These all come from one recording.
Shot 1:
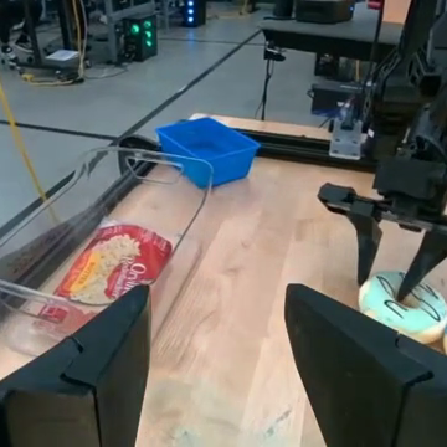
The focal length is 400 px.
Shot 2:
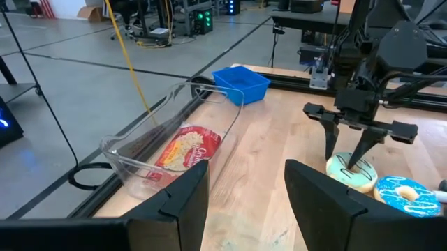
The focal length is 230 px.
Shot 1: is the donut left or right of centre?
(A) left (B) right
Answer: (B) right
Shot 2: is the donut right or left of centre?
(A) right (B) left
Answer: (A) right
